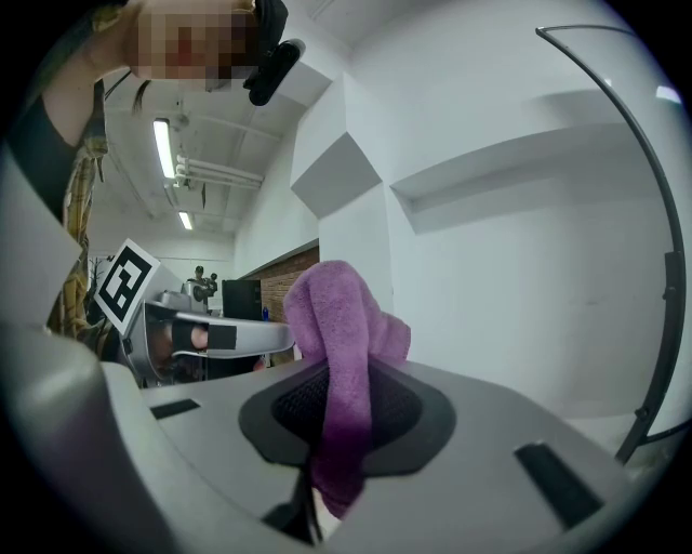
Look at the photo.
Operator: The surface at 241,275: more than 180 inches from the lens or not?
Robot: Nope.
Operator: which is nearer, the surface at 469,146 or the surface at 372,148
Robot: The surface at 469,146.
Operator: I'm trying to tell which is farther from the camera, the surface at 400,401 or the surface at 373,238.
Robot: The surface at 373,238.
